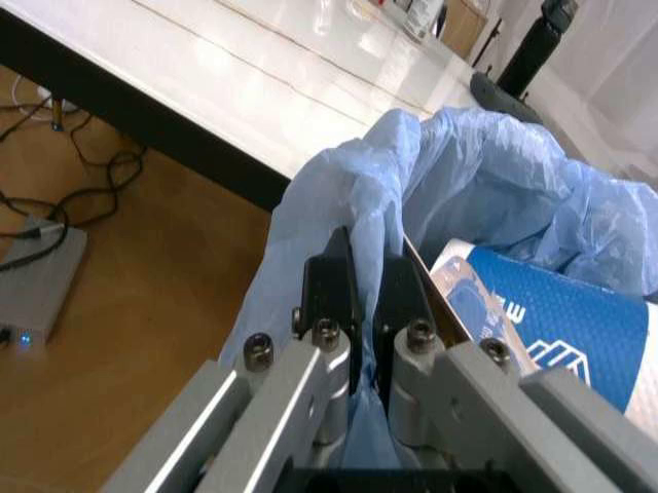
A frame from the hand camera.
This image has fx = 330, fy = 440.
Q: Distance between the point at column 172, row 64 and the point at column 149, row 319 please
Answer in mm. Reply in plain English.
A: The point at column 172, row 64 and the point at column 149, row 319 sit about 827 millimeters from each other.
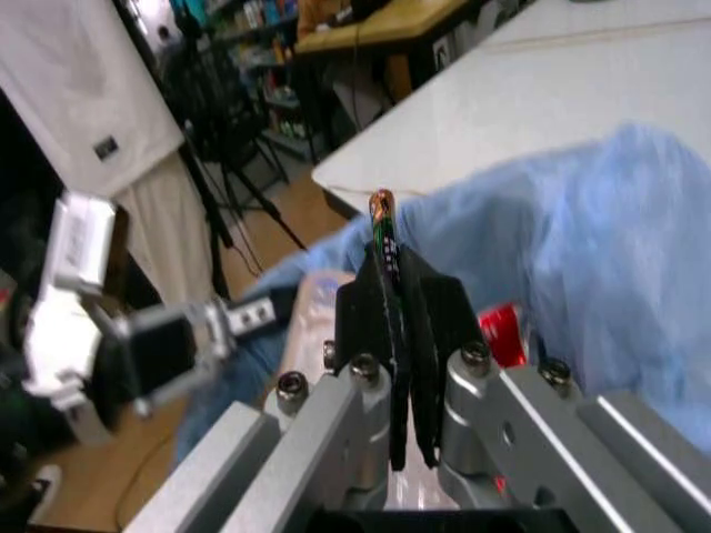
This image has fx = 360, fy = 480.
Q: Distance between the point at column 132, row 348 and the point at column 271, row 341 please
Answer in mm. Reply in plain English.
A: The point at column 132, row 348 and the point at column 271, row 341 sit about 77 millimeters from each other.
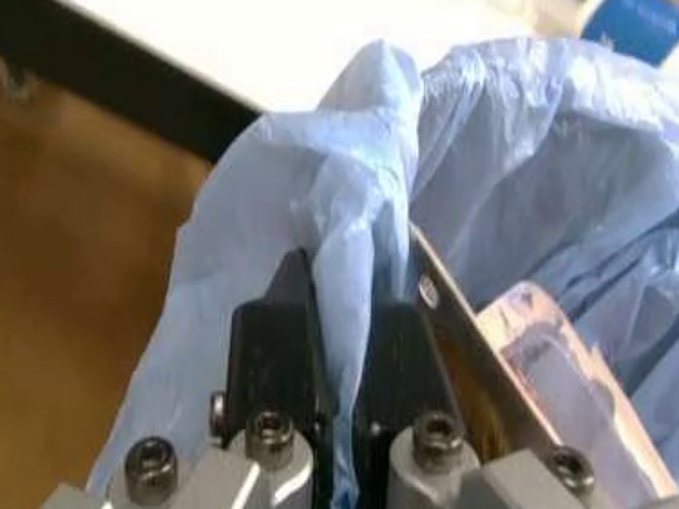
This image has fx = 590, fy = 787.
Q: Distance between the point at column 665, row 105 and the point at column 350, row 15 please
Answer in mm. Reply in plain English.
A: The point at column 665, row 105 and the point at column 350, row 15 sit about 221 millimeters from each other.
